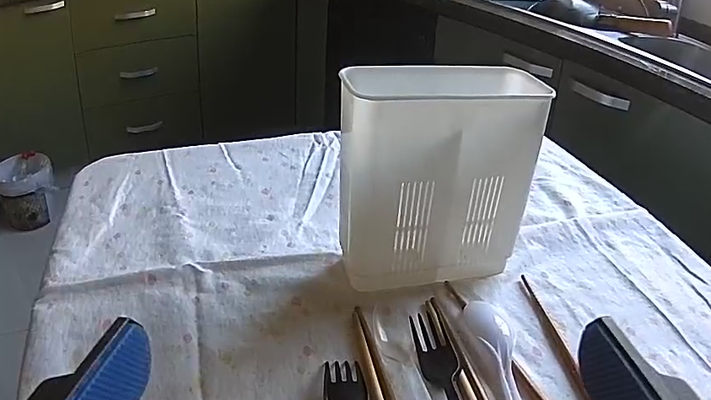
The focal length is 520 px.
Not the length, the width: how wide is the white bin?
5.4 in wide.
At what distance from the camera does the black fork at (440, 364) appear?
Roughly 12.6 in from the viewpoint.
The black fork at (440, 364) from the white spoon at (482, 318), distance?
Just about 2.0 in.
